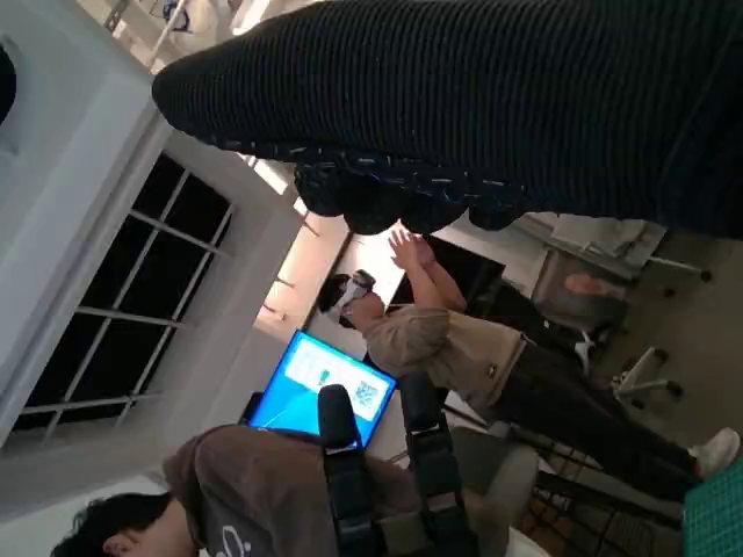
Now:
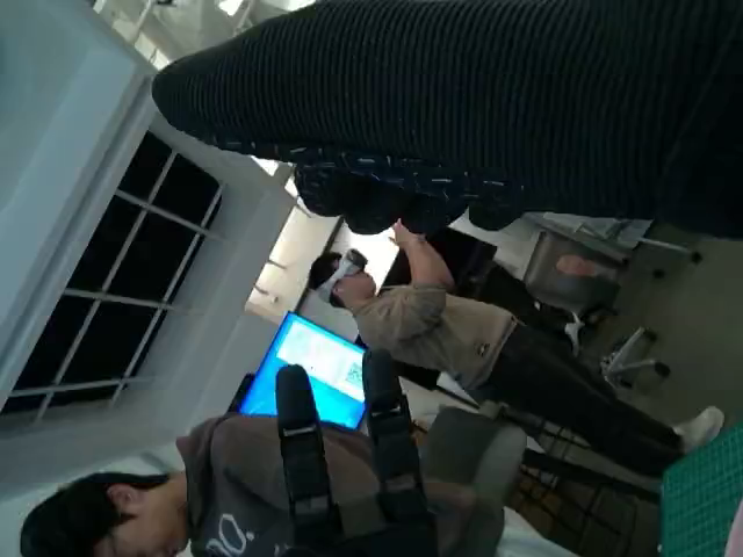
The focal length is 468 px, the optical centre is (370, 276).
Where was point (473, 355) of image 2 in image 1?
[482, 375]
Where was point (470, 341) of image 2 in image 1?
[480, 361]
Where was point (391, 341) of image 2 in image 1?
[400, 360]
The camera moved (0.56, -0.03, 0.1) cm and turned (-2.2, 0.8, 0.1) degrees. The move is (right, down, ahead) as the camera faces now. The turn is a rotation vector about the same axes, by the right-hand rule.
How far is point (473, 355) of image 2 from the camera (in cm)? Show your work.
Match in image 1: (482, 375)
Lens distortion: small
Without the rotation = (482, 375) rotated by (2.2, -0.8, -0.1) degrees = (474, 356)
Parallax in x = 474 - 473 = 1 px, too small to triangulate
Depth ~ 131.6 cm
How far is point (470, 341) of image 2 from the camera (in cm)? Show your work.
Match in image 1: (480, 361)
Lens distortion: small
Without the rotation = (480, 361) rotated by (2.2, -0.8, -0.1) degrees = (473, 342)
Parallax in x = 473 - 470 = 3 px, too small to triangulate
Depth ~ 132.7 cm
